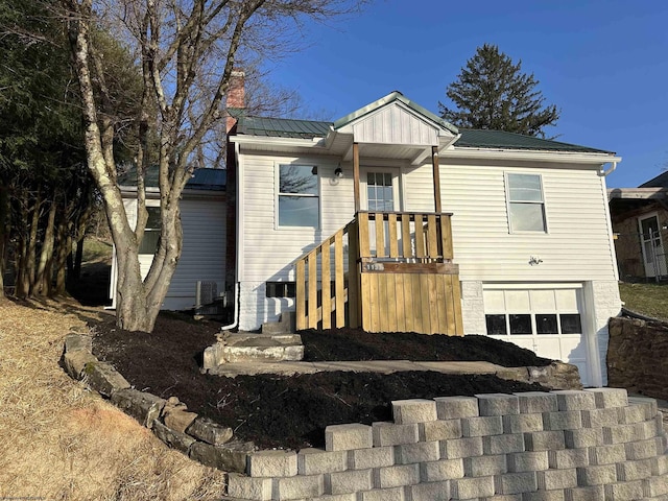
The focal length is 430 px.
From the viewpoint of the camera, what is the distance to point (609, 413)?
3461 mm

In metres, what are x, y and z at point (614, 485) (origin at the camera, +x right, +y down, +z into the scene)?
(2.15, 1.81, 3.28)

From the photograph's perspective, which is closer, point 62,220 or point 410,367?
point 410,367

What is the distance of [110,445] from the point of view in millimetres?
2908

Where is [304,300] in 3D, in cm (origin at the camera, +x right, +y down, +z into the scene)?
(-44, 74, 635)

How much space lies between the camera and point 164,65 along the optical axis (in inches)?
222

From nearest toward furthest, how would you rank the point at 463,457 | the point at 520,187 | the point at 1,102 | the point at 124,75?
the point at 463,457 → the point at 1,102 → the point at 124,75 → the point at 520,187

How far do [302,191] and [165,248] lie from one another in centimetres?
325

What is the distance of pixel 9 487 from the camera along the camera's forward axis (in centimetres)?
258

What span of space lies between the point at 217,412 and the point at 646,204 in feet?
53.6

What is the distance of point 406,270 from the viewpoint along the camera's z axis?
258 inches

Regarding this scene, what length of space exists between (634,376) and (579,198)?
356 cm

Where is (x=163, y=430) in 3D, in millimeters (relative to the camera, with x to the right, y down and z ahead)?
(-1194, 1259, 2986)

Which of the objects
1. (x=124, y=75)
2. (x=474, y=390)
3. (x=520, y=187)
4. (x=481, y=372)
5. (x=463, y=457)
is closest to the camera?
(x=463, y=457)

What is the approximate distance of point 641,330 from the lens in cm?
783

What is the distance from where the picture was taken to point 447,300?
6590 mm

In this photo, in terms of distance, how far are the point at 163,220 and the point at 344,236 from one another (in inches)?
141

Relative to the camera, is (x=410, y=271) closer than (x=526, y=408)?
No

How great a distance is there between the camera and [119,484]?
2641mm

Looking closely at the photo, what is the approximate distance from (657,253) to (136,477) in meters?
16.4

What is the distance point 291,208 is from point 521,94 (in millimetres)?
24628

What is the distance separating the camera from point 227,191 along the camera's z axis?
9.20 meters

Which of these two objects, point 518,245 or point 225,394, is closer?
point 225,394
